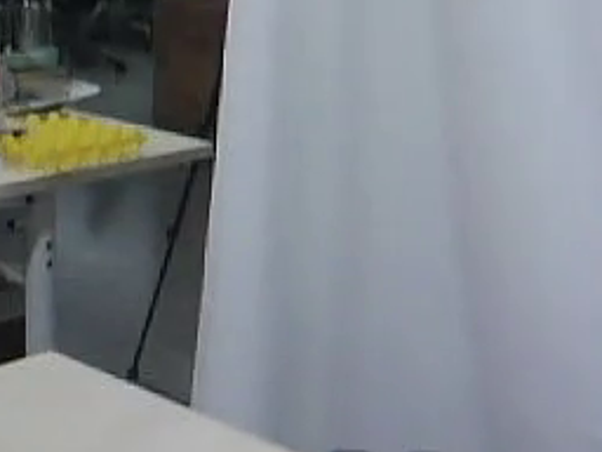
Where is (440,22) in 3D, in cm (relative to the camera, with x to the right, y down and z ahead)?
(12.9, -18.7, 106.3)

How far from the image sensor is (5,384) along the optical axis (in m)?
1.15

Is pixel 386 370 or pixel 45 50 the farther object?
pixel 45 50

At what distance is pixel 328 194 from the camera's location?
3.844ft

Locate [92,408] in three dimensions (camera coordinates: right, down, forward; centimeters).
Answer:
(-19.5, 17.2, 110.0)

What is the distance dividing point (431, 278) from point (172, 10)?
11.174 ft

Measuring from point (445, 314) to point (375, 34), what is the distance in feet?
0.93

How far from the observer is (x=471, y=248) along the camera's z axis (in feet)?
3.64

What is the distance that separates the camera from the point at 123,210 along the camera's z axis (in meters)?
3.60

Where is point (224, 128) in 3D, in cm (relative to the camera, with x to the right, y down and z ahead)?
(-7.9, -10.1, 120.9)

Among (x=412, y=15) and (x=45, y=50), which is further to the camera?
(x=45, y=50)

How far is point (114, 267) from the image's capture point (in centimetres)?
323.9

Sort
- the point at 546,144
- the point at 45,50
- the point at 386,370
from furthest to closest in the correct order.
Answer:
1. the point at 45,50
2. the point at 386,370
3. the point at 546,144

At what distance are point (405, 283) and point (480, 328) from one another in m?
0.09

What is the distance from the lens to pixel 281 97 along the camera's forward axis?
3.833ft

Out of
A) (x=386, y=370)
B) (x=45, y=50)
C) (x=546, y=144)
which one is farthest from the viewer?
(x=45, y=50)

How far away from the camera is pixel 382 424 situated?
3.993ft

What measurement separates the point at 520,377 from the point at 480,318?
7.0cm

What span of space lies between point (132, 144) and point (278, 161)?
96.4 cm

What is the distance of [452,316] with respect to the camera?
113.9 centimetres

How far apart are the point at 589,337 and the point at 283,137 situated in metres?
0.36

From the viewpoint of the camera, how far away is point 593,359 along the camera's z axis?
1089 mm
